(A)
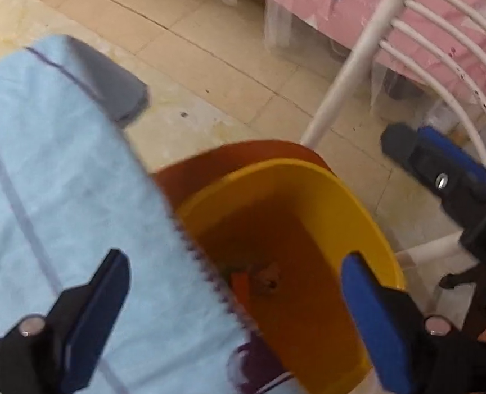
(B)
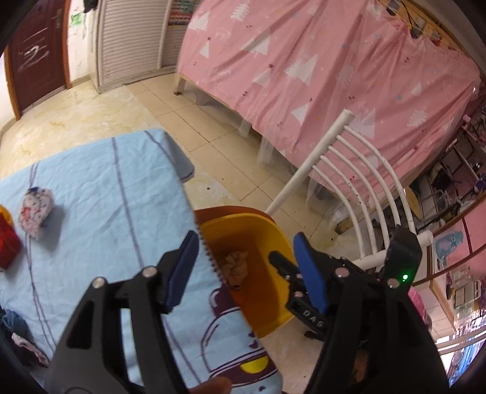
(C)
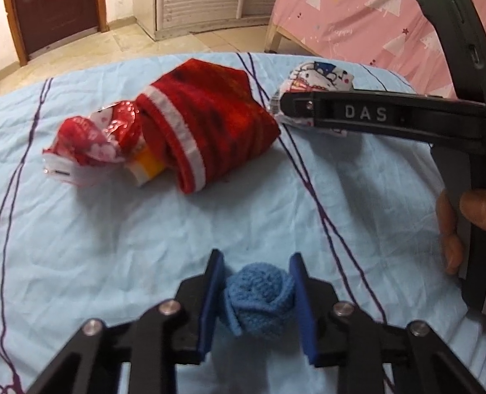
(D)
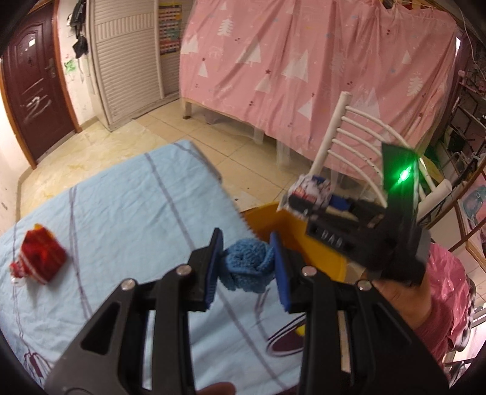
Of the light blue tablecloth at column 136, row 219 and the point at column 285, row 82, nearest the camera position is the light blue tablecloth at column 136, row 219.
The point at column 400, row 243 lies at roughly 4 in from the camera.
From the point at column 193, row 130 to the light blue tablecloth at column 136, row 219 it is 64 in.
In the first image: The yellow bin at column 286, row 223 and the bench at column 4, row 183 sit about 13 in from each other.
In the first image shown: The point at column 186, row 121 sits 43 in from the camera.
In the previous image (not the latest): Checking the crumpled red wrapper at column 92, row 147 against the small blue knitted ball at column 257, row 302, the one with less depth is the small blue knitted ball.
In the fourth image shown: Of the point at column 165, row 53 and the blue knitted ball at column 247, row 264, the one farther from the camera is the point at column 165, row 53.
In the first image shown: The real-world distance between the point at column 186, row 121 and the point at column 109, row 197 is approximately 37 in.
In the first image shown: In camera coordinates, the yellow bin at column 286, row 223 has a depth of 17 in.
